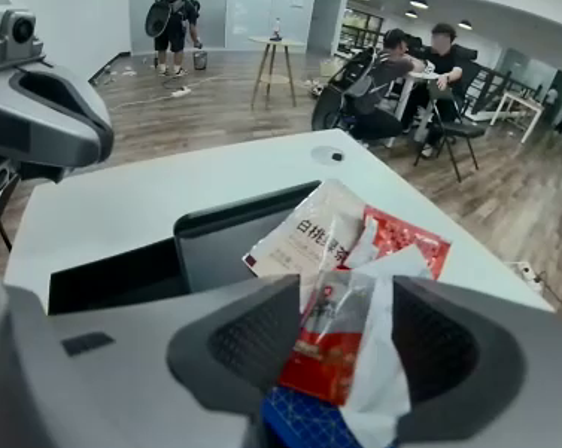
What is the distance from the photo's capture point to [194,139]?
180.9cm

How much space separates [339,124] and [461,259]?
1.715 m

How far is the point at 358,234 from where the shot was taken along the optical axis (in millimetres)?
154

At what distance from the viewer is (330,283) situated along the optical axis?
14.0 cm

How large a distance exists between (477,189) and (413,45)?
5.223 ft

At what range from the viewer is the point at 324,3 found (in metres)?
3.684

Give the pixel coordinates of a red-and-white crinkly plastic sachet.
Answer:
(316, 354)

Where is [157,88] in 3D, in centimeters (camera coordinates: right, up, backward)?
(-169.5, 160.3, -252.3)

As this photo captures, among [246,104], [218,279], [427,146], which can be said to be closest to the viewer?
[218,279]

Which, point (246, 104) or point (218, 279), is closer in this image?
point (218, 279)

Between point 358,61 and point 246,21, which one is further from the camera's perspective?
point 246,21

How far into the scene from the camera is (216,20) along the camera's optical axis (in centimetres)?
363.9

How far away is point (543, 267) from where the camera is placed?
920 mm

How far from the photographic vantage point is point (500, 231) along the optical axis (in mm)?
1152

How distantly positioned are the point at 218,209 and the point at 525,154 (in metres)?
4.076

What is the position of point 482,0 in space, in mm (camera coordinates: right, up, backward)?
(2932, 3353, -1401)

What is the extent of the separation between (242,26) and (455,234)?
18.749 ft

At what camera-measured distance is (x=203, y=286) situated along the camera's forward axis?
157 millimetres
